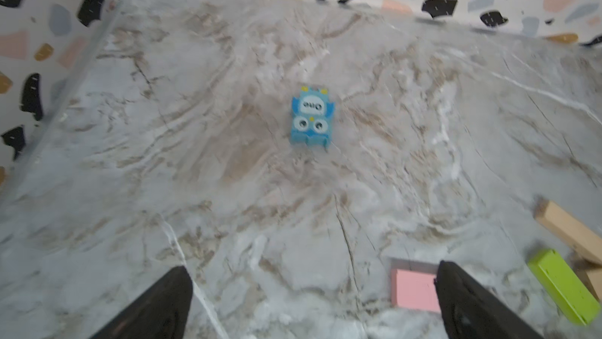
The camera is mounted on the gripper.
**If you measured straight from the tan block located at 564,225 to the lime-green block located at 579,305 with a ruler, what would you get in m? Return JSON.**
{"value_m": 0.074}

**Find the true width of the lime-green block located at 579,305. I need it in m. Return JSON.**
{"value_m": 0.035}

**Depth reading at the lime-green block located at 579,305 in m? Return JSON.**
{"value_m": 0.257}

